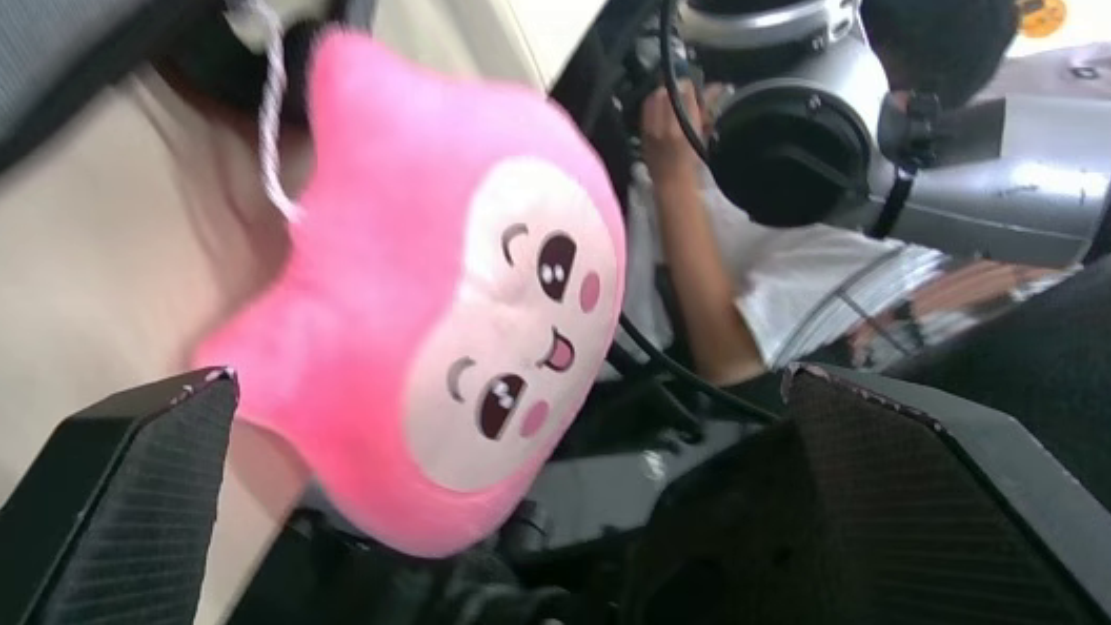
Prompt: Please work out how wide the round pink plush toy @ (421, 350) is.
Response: Somewhere near 75 millimetres.

